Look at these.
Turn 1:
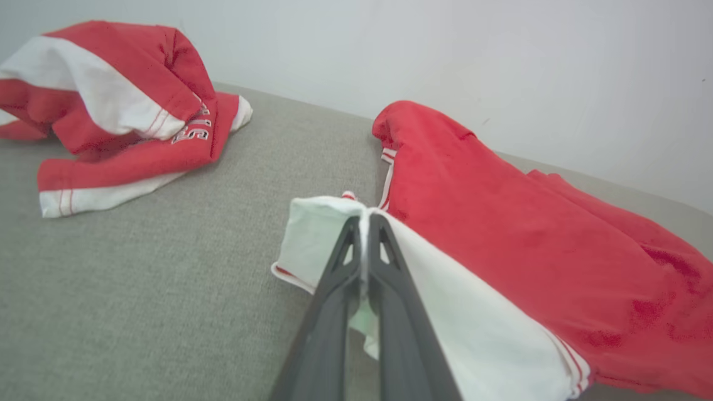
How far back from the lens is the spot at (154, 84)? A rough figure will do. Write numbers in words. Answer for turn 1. Two hundred twenty-three millimetres
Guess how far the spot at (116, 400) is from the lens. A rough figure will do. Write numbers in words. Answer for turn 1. One hundred twenty-six millimetres
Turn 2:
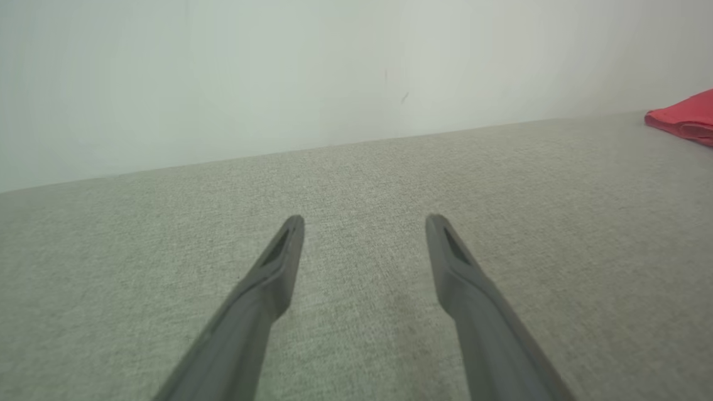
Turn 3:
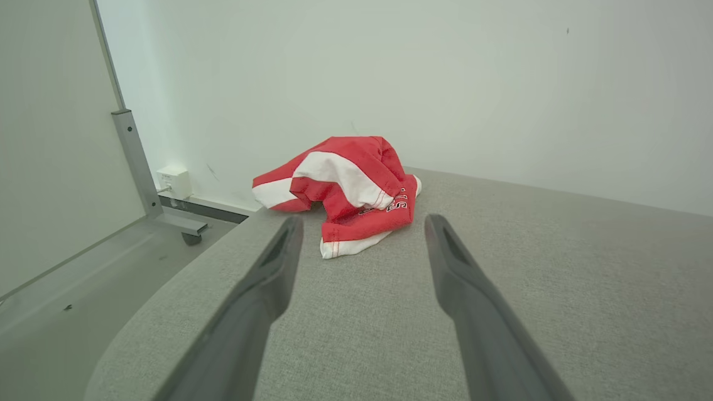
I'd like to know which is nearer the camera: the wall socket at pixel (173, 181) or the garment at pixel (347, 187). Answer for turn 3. The garment
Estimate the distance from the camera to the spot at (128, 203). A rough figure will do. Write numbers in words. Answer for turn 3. Eight hundred twenty-nine millimetres
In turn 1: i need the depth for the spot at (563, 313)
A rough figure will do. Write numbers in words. Two hundred three millimetres
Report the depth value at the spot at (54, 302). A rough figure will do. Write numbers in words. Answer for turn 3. Seven hundred four millimetres
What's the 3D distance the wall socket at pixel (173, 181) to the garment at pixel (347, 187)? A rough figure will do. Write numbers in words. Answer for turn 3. Eight hundred twenty-two millimetres
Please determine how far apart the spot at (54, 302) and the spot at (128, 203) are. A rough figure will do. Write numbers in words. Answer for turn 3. Two hundred ninety-three millimetres
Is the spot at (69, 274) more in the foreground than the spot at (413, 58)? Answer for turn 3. No
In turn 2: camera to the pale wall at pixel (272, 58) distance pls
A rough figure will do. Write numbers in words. Three hundred eighty-two millimetres
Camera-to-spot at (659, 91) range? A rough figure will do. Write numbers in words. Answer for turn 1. Five hundred sixty-one millimetres
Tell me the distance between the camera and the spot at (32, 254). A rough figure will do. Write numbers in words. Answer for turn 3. Six hundred forty-two millimetres
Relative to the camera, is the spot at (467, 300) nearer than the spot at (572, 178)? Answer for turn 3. Yes
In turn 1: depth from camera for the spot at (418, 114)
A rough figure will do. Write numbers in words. Three hundred twenty-four millimetres
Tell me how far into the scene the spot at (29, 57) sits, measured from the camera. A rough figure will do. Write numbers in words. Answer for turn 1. One hundred ninety millimetres
